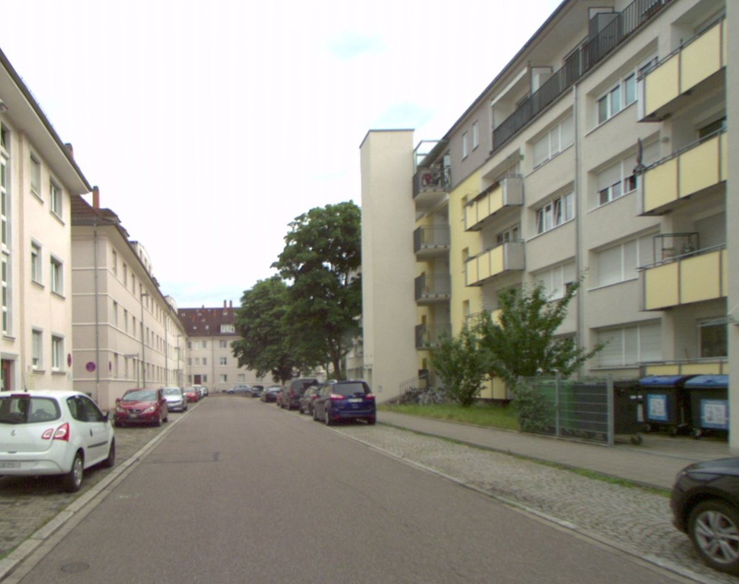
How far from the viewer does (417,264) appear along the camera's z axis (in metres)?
38.2

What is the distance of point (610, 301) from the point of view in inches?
824

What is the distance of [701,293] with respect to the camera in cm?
1659

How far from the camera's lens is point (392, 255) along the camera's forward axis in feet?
110

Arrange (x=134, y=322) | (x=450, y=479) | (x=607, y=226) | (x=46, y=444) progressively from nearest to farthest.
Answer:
(x=46, y=444) → (x=450, y=479) → (x=607, y=226) → (x=134, y=322)

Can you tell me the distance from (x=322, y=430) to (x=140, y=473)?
9.49m

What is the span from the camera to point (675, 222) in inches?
742

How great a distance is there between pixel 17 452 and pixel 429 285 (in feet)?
102

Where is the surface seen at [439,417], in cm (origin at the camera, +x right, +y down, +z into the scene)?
(241, 474, 2105)

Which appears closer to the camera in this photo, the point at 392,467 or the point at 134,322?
the point at 392,467

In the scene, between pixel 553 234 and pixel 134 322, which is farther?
pixel 134 322

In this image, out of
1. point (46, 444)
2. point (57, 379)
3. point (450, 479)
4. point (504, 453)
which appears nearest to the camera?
point (46, 444)

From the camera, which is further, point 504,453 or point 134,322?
point 134,322

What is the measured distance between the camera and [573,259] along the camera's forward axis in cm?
2338

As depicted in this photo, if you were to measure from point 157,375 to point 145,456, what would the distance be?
37.6 meters

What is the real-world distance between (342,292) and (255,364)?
110 ft

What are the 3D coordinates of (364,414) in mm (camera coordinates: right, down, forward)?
(-266, 4317, 19208)

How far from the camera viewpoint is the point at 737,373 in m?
11.2

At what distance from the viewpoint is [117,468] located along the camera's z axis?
9308 mm

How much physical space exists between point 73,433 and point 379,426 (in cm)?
1345

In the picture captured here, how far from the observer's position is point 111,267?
90.9 feet

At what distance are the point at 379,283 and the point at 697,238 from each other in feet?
54.7

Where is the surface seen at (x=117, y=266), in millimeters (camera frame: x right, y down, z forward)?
(-14831, -1803, 29788)
